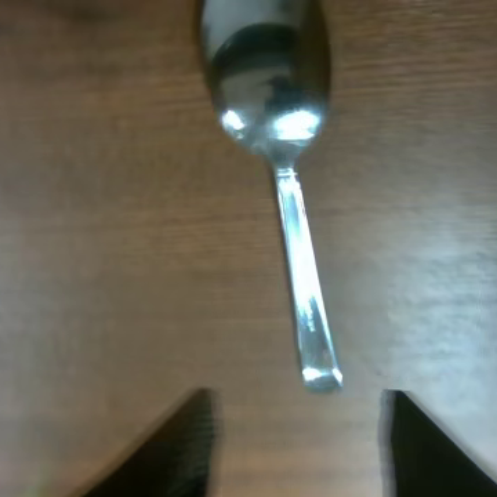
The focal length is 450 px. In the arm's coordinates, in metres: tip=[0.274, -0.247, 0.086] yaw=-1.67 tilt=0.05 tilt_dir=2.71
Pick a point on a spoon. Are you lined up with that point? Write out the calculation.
Spoon: pixel (264, 35)
Going straight down, the gripper lands at: (300, 224)
Gap right in the picture ≈ -0.012 m
Gap up in the picture ≈ 0.069 m
Picture right, in the arm's axes = (cos(yaw), sin(yaw)) = (cos(-1.67), sin(-1.67)) = (-0.099, -0.995)
Picture up, in the arm's axes = (-sin(yaw), cos(yaw)) = (0.995, -0.099)
Move = gap right × picture right + gap up × picture up = -0.012 × (-0.099, -0.995) + 0.069 × (0.995, -0.099) = (0.070, 0.005) m
New position = tip + move = (0.274, -0.247) + (0.070, 0.005) = (0.344, -0.242) m
Distance to move = √(0.070² + 0.005²) = 0.070 m
Lined up (within 0.02 m)? 0.070 ≥ 0.02, so no
